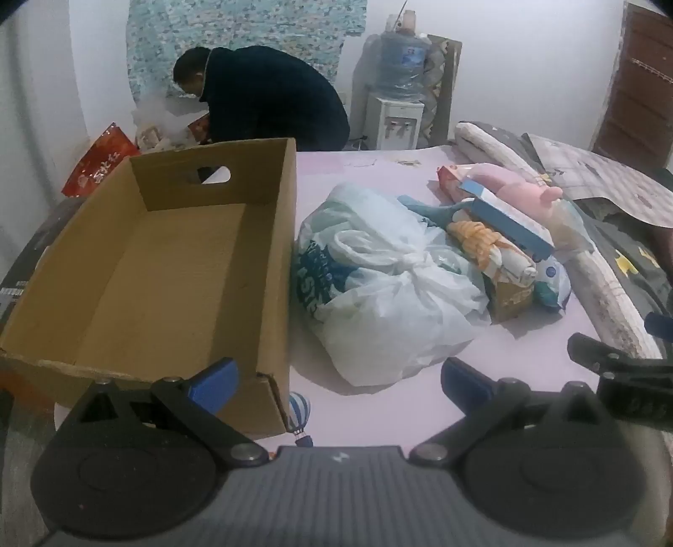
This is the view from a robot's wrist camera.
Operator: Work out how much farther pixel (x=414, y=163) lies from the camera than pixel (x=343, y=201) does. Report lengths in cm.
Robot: around 29.5 cm
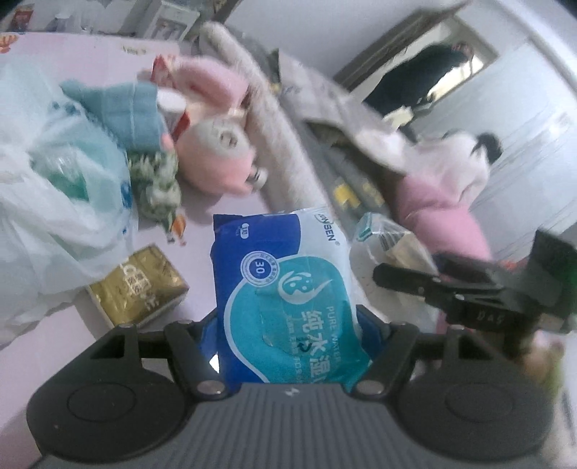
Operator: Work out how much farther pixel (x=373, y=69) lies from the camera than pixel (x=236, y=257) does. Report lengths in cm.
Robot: around 211.7 cm
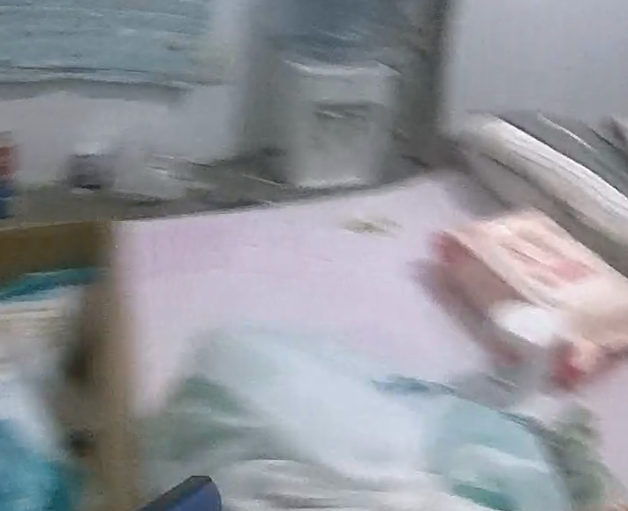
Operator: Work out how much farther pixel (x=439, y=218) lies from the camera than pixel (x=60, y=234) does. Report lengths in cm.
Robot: around 27.8 cm
